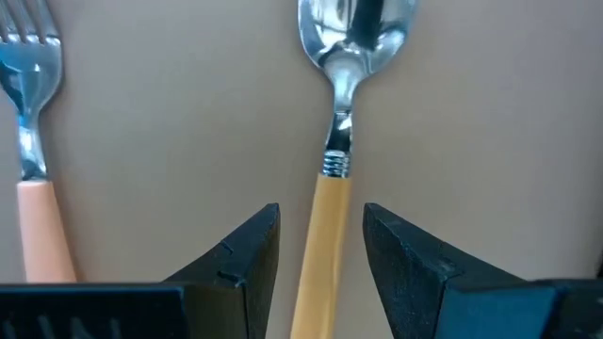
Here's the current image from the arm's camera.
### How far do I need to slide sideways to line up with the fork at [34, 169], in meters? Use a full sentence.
The TCP must translate sideways to align with the fork at [34, 169], by 0.114 meters to the left.

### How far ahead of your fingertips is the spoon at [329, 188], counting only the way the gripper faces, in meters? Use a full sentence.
The fingertips would draw level with the spoon at [329, 188] after a forward move of 0.017 meters.

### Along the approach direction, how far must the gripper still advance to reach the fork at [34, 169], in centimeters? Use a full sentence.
In the gripper's forward direction, the gap from the tips to the fork at [34, 169] measures 1.5 centimeters.

